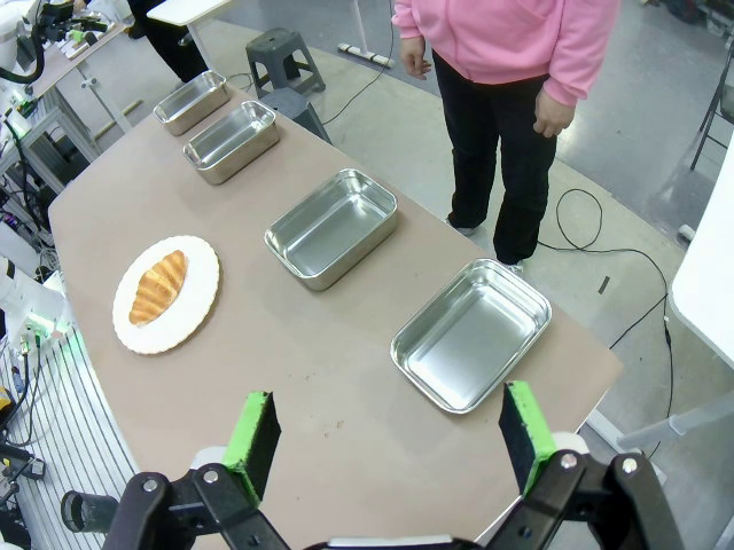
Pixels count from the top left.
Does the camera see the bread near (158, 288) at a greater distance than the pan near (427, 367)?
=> Yes.
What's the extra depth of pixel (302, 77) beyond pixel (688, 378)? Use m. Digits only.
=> 1.16
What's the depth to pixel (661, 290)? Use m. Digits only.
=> 1.35
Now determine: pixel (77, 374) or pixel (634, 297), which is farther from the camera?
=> pixel (634, 297)
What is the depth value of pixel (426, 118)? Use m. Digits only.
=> 2.03
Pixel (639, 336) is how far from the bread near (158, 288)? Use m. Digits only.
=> 1.51
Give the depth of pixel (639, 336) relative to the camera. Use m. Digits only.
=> 1.29
